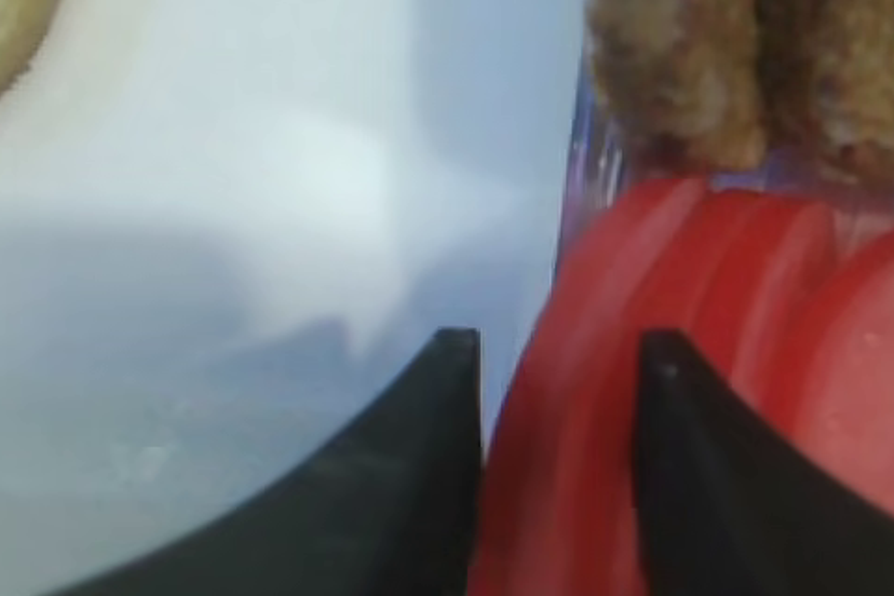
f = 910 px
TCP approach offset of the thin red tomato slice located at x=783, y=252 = 1.9 cm
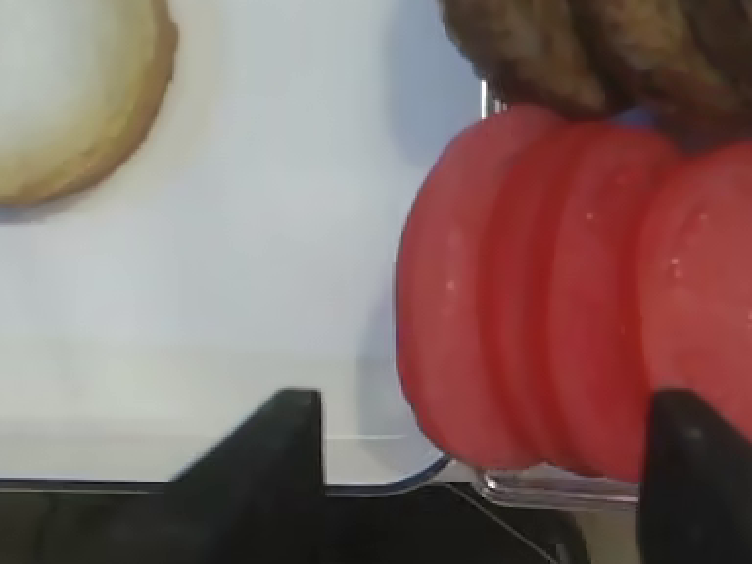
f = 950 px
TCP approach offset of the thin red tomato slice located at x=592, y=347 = 8.4 cm
